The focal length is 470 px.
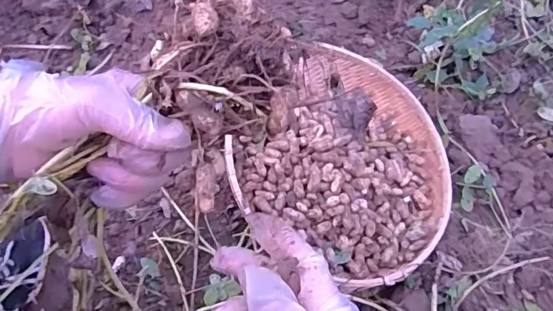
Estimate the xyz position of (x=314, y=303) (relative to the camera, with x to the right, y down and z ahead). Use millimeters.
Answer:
(20, 79, 253)

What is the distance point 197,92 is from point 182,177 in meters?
0.509

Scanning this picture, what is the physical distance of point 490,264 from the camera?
2.572 feet

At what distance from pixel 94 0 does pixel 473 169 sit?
29.48 inches

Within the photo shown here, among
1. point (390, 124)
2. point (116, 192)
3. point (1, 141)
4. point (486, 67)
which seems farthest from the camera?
point (486, 67)

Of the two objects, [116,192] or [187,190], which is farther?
[187,190]

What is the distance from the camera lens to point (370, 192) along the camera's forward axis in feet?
2.393

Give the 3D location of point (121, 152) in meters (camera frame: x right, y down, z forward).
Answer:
(-0.094, -0.002, 0.286)

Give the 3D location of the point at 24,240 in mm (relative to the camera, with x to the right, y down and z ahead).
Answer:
(-348, 118, 654)

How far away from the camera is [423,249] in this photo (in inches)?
28.21

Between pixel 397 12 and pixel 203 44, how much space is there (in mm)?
863

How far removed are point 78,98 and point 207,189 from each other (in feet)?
0.296

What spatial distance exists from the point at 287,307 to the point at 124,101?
15.0 cm

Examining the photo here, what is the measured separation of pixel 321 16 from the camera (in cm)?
101.9

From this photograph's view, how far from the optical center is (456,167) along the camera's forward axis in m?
0.858

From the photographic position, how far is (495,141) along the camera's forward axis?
891mm

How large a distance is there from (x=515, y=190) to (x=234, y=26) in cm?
73.7

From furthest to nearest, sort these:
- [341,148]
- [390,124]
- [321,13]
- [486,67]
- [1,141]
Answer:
[321,13]
[486,67]
[390,124]
[341,148]
[1,141]

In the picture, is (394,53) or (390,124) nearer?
(390,124)

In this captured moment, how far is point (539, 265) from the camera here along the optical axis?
815mm

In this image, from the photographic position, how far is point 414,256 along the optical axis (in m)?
0.712

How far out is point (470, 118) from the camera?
0.880m

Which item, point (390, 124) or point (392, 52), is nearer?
point (390, 124)
